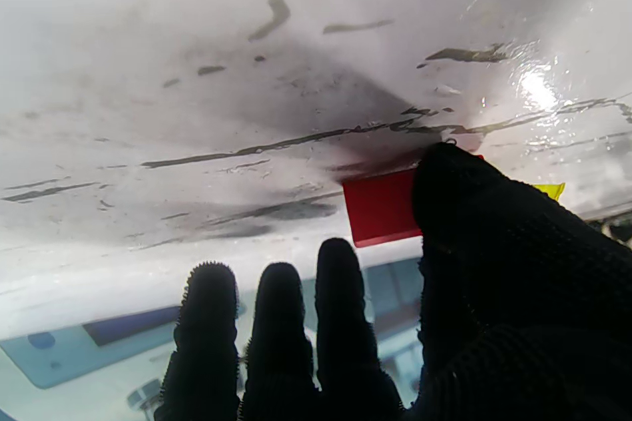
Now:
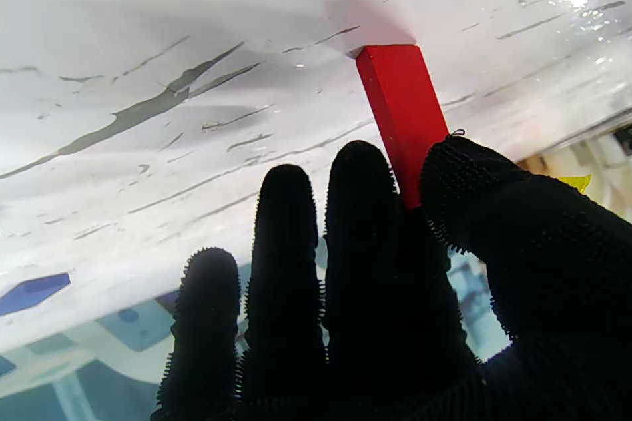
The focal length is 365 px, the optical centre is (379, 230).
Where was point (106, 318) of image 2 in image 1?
[12, 340]
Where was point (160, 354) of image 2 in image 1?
[71, 396]
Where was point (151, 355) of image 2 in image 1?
[59, 394]
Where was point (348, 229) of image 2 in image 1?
moved
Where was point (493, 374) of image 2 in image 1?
on the gripper
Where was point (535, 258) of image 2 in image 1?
on the gripper
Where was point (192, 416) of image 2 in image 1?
on the gripper
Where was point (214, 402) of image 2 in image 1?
on the gripper
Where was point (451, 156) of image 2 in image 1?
on the gripper
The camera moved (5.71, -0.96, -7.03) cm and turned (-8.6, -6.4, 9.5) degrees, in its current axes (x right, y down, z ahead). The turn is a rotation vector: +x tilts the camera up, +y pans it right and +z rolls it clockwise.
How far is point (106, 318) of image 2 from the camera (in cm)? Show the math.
In image 1: (12, 340)
Lens distortion: too large to triangulate
Depth ≈ 56.1 cm
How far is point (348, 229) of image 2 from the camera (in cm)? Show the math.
In image 1: it moved, so can't triangulate
Depth ≈ 9.4 cm
